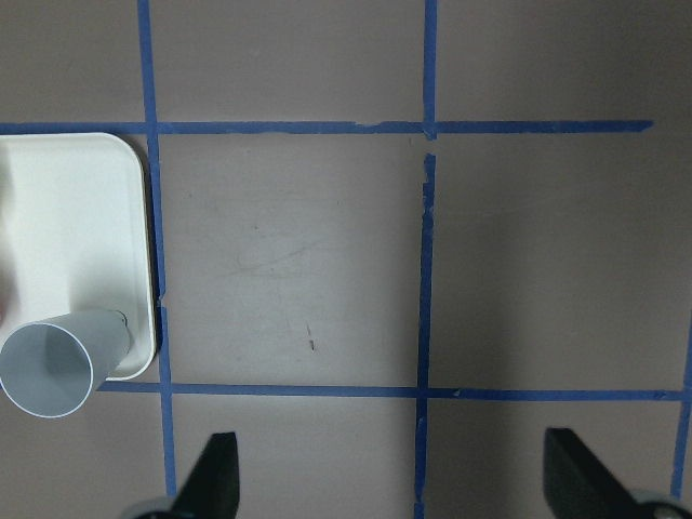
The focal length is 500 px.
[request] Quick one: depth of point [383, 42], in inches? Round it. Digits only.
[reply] 16
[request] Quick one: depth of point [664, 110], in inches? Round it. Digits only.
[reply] 16
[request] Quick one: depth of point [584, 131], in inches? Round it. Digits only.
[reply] 17
